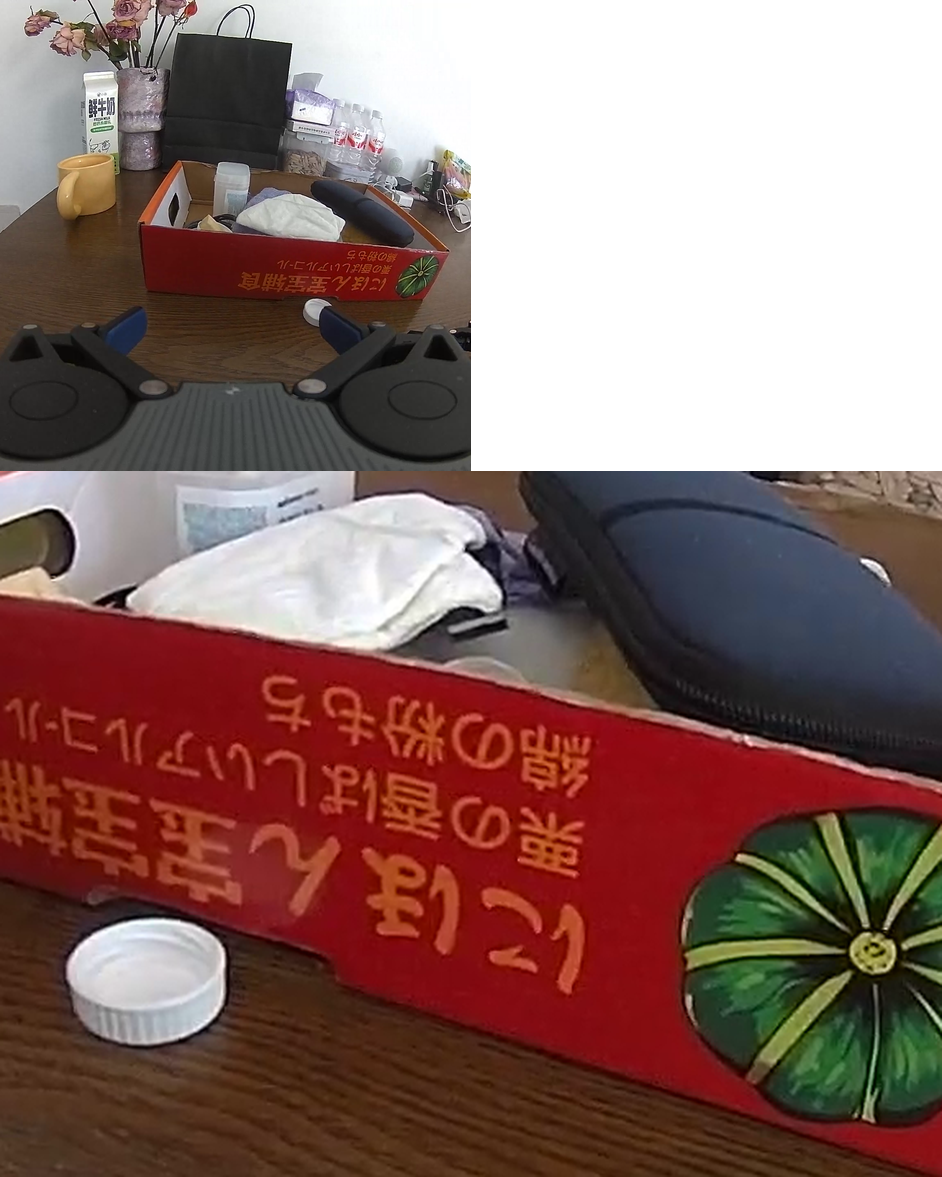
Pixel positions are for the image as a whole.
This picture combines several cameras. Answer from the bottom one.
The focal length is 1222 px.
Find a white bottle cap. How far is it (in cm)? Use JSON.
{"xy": [148, 982], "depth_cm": 22.9}
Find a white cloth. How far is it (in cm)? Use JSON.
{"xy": [333, 573], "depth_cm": 25.1}
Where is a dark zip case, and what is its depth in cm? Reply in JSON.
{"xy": [759, 605], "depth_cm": 20.2}
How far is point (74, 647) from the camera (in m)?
0.22
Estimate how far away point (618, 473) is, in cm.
25.3
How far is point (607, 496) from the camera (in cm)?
24.4
